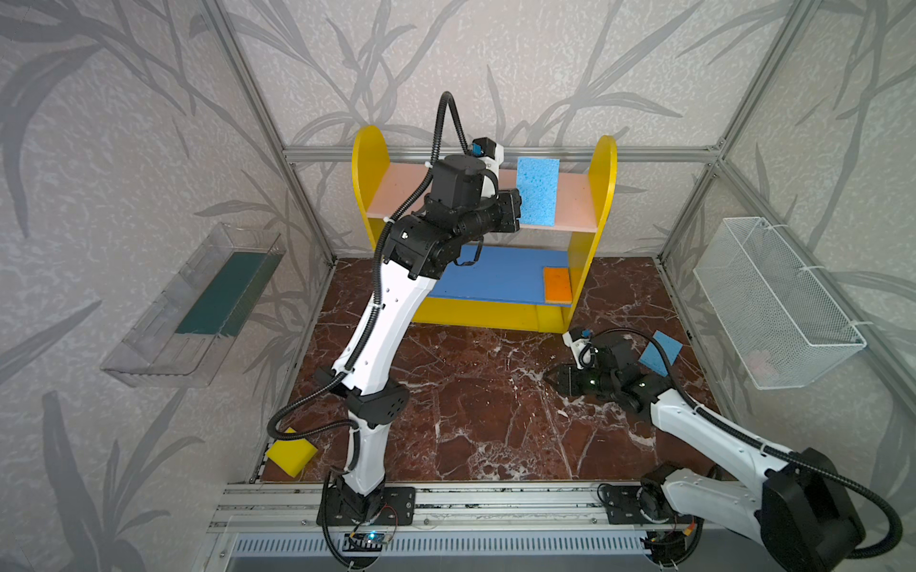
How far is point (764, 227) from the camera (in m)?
0.799
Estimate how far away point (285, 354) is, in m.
1.018
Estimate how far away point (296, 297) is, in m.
1.090
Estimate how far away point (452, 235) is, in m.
0.467
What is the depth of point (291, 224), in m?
1.055
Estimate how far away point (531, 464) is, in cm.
81.2
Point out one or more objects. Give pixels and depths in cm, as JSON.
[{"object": "white wire mesh basket", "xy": [792, 331], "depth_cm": 62.6}]
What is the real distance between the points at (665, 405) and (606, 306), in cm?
56.4
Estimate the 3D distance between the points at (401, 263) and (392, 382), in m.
0.199
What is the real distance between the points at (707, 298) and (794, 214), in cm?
24.8
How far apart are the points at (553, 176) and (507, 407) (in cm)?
57.6
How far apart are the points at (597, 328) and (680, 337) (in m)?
0.240
